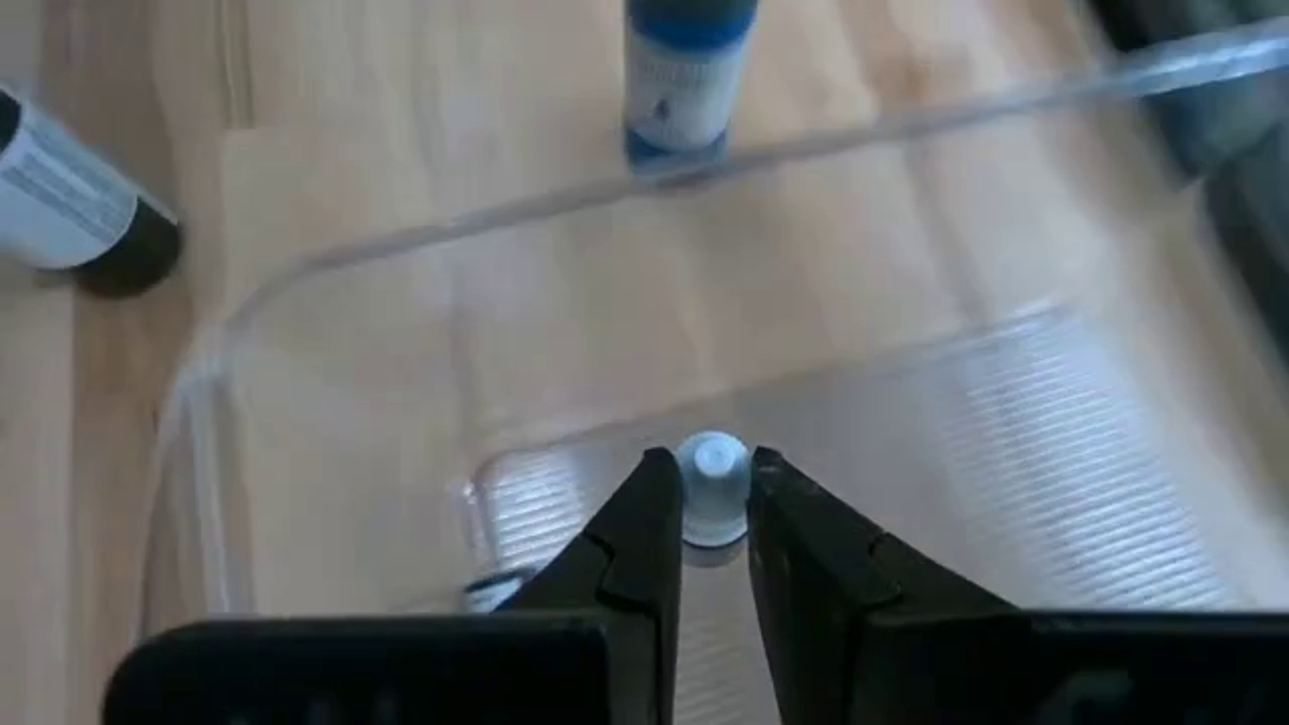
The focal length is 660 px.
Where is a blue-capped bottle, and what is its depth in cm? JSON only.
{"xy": [687, 33], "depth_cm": 15.8}
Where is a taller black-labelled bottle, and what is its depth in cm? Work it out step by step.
Pixel: (87, 228)
Edges: (23, 259), (101, 159)
Size in the image = √((101 - 23)² + (259 - 159)²) = 127 px
Real size ≈ 3.2 cm
Depth = focal length × real size / size in the image = 660 × 3.2 / 127 = 16.6 cm
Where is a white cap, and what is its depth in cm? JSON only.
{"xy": [713, 456], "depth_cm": 10.3}
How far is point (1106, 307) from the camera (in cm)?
21.2
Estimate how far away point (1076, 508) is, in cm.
19.2
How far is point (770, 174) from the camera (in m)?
0.22
